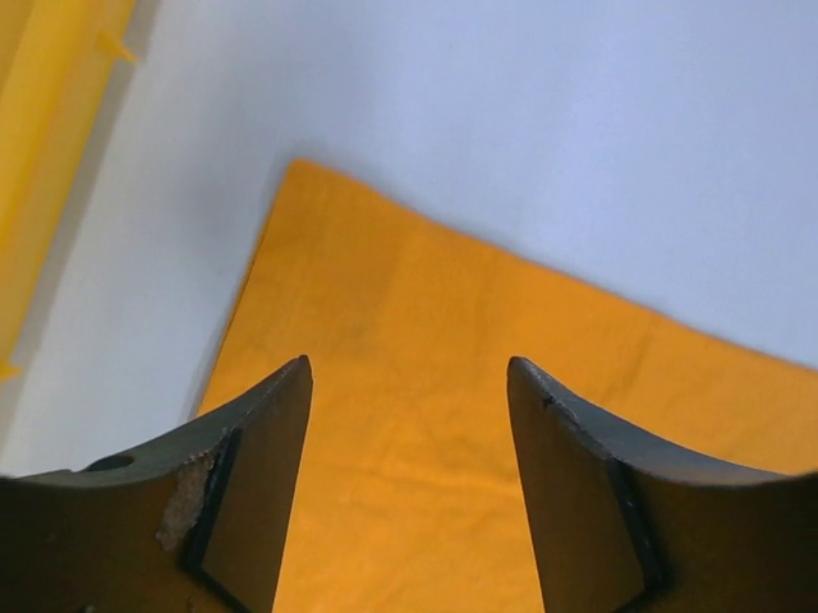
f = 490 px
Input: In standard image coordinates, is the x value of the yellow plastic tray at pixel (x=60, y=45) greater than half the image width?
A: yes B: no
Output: B: no
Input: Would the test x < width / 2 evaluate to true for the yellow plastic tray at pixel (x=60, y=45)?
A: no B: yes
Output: B: yes
